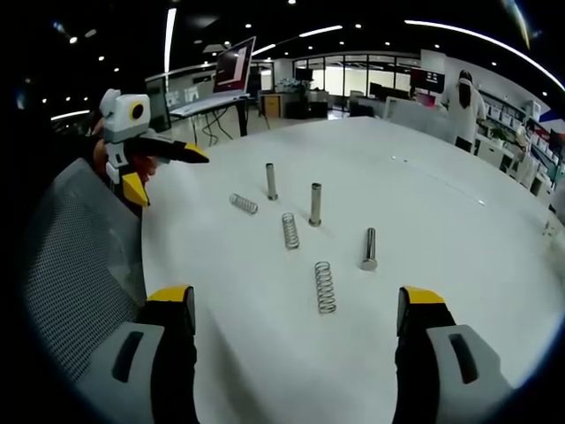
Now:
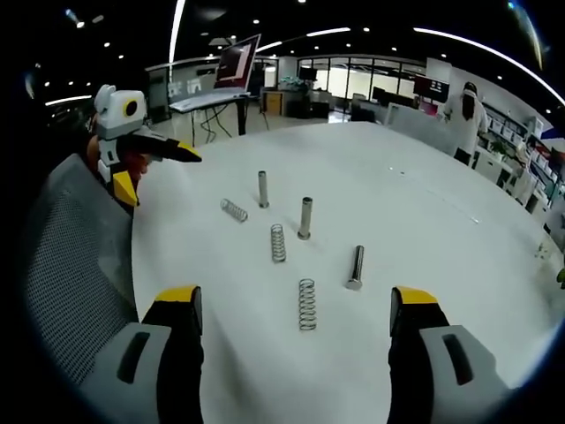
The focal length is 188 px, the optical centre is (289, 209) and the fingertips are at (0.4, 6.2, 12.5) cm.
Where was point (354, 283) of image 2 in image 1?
[369, 262]
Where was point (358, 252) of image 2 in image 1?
[370, 234]
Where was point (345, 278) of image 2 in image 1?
[359, 259]
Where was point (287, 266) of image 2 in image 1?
[300, 252]
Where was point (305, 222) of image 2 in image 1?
[316, 208]
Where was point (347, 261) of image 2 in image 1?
[359, 244]
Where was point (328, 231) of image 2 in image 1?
[338, 217]
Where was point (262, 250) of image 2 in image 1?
[274, 239]
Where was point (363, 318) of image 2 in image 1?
[379, 300]
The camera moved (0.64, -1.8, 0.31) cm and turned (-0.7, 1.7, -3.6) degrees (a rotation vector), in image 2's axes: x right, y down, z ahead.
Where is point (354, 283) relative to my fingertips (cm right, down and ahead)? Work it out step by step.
Match in image 1: (369, 262)
Lens distortion: too large to triangulate
Depth ≈ 18.1 cm
Right of the camera ≈ 6.9 cm
Down from the camera ≈ 7.9 cm
From the fingertips = (right, down, depth) − fingertips = (6.9, 7.9, 18.1) − (0.4, 6.2, 12.5) = (6.5, 1.7, 5.6) cm
Between the fingers? no
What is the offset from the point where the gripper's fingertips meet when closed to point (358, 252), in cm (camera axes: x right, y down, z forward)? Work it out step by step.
Match in image 1: (370, 234)
Lens distortion: too large to triangulate
Depth ≈ 21.4 cm
Right of the camera ≈ 8.4 cm
Down from the camera ≈ 5.3 cm
From the fingertips = (right, down, depth) − fingertips = (8.4, 5.3, 21.4) − (0.4, 6.2, 12.5) = (8.0, -0.9, 8.9) cm
Between the fingers? no
